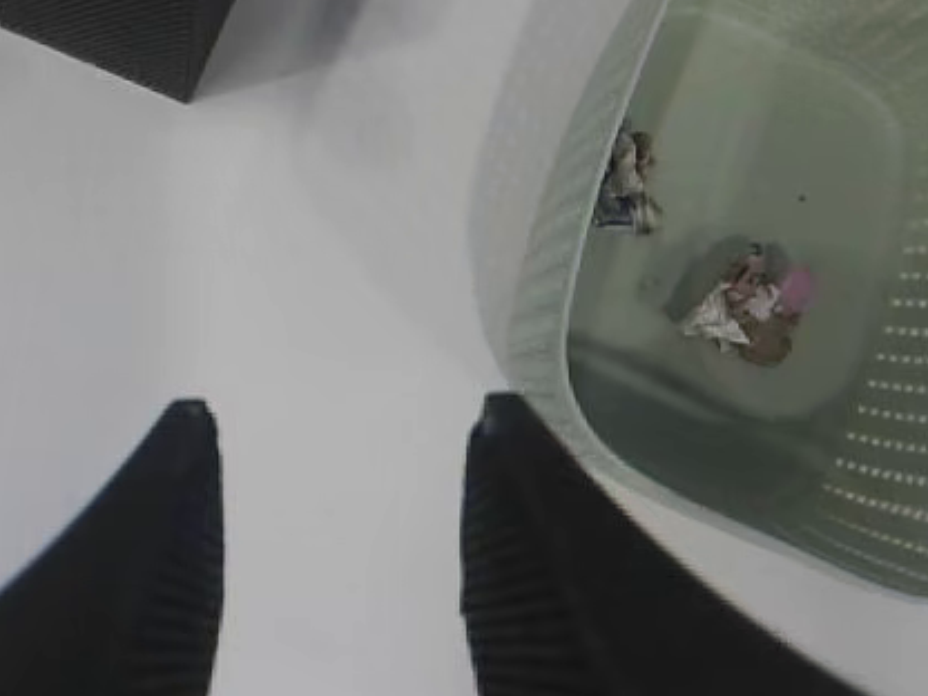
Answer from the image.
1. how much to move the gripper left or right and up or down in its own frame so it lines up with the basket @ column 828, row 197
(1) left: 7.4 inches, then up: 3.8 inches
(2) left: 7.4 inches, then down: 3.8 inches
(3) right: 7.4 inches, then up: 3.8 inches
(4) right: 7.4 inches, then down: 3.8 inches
(4)
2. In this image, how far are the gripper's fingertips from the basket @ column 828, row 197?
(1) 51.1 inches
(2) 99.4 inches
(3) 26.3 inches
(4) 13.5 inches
(4)
